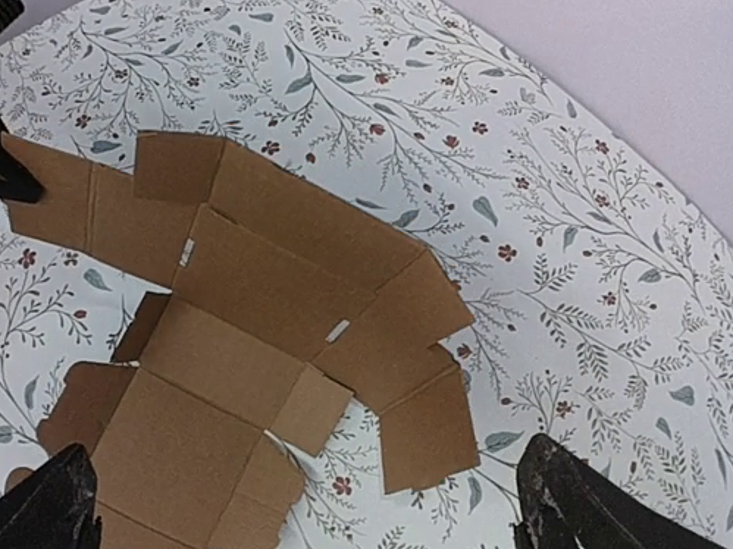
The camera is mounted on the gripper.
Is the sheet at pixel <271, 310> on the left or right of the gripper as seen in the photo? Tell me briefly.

Left, judging by the image.

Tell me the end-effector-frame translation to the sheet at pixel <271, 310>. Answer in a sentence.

Move 0.8 inches left, 4.0 inches down and 8.0 inches forward.

